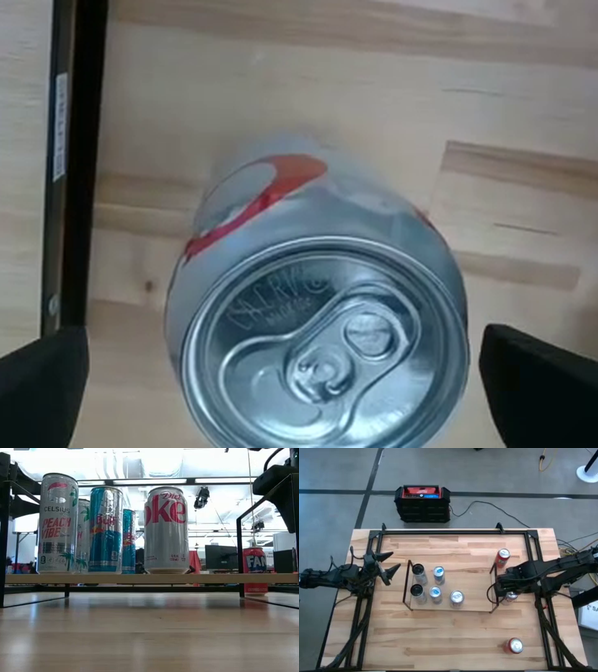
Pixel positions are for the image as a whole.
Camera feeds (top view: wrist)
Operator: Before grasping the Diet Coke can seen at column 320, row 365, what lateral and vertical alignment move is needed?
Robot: For a straight-on approach to the Diet Coke can seen at column 320, row 365, shift the end effector 6mm right and 4mm down.
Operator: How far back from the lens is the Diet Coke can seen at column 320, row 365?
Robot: Seen from the camera, the Diet Coke can seen at column 320, row 365 lies at a depth of 115mm.
